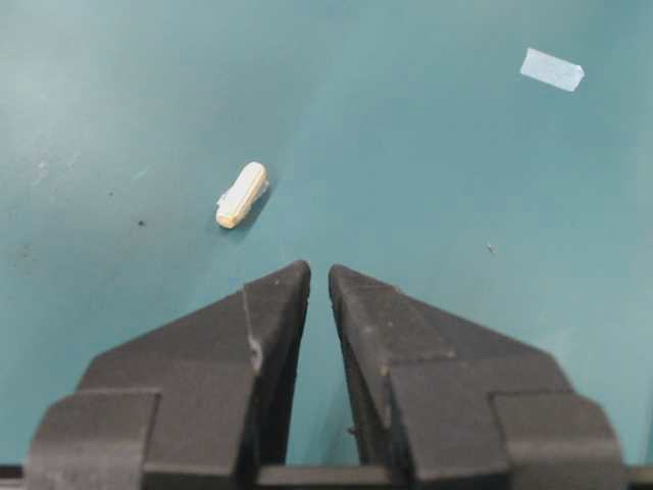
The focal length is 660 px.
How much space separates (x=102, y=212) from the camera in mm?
197

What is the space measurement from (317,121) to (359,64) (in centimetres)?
3.6

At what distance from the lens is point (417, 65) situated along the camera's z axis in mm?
260

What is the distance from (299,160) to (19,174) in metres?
0.087

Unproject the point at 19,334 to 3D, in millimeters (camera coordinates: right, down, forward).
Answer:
(-79, 21, 174)

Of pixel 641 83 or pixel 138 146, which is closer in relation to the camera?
pixel 138 146

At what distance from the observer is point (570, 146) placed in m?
0.254

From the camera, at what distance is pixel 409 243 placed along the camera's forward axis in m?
0.215

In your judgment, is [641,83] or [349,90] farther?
[641,83]

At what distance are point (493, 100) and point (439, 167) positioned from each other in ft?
0.150

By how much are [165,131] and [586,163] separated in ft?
0.508

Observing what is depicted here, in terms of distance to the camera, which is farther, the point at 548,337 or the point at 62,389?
the point at 548,337

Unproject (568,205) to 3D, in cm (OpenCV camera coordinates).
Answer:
(8.8, -1.7, 23.8)

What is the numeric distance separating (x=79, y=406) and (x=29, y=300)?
0.117 metres

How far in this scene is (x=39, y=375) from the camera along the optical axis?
0.556ft

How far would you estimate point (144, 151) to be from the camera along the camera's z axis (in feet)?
0.695

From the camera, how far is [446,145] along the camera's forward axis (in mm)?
241

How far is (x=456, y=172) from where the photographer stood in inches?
9.25

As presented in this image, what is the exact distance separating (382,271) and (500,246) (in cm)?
4.4

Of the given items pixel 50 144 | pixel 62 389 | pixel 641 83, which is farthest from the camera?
pixel 641 83

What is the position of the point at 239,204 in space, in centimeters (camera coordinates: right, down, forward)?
(-2.5, -1.5, 20.2)

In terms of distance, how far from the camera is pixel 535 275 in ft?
0.716

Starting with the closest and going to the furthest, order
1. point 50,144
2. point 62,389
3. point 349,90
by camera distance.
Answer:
point 62,389 → point 50,144 → point 349,90
